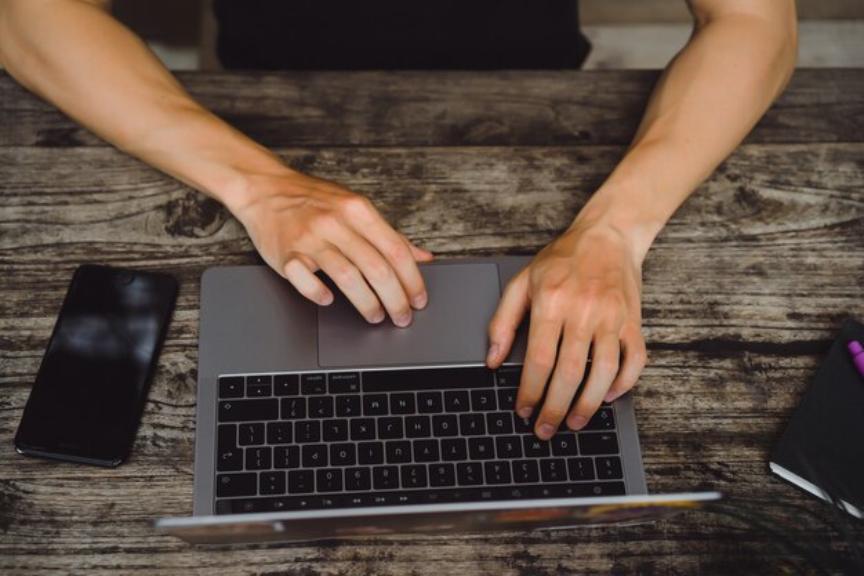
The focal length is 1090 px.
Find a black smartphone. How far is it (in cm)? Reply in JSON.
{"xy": [97, 366], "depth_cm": 74.7}
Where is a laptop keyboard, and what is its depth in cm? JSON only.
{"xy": [398, 441], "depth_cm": 72.7}
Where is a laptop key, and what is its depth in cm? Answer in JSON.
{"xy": [428, 379], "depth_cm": 74.7}
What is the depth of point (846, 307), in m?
0.801
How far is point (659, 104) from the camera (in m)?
0.846
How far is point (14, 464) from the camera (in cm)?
73.4
